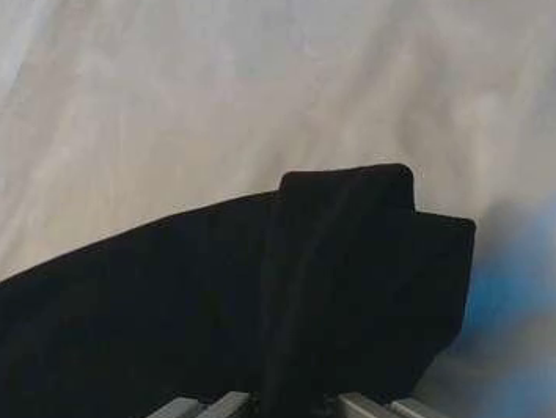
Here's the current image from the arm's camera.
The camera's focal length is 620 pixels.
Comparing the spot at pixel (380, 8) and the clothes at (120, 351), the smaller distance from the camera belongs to the clothes at (120, 351).
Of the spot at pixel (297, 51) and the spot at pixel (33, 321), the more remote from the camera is the spot at pixel (297, 51).
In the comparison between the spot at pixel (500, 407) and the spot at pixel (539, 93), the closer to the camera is the spot at pixel (500, 407).
